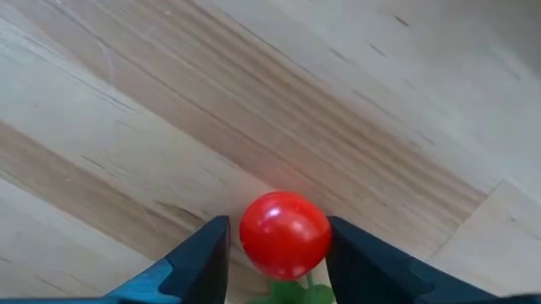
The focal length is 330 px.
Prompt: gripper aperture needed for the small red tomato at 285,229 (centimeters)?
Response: 2.5 cm

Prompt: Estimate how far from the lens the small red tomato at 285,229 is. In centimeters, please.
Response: 9.0 cm

